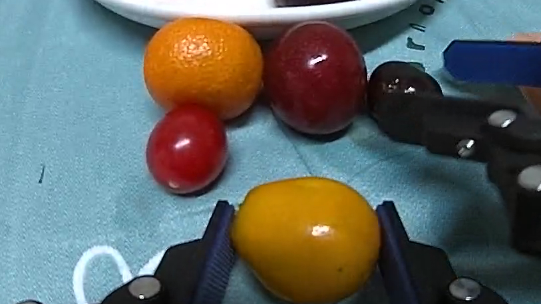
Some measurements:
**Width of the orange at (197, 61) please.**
Approx. 3.0 cm.

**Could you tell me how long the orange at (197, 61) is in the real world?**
Approx. 4.3 cm.

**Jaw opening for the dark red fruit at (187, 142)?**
Approx. 3.0 cm.

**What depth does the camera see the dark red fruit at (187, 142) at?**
Approx. 12.8 cm.

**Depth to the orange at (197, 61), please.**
Approx. 13.4 cm.

